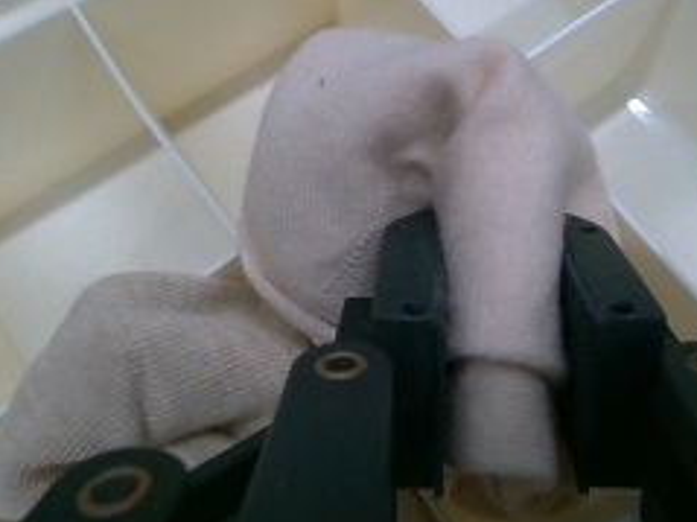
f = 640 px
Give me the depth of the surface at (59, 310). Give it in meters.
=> 0.160 meters from the camera.
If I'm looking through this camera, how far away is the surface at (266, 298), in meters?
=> Close to 0.091 meters.
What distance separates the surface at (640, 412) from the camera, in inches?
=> Roughly 2.7 inches.
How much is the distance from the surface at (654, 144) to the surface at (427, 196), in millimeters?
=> ~103 millimeters
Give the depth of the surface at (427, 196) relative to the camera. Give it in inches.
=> Depth: 3.5 inches.
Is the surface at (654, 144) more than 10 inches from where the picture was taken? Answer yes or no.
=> No
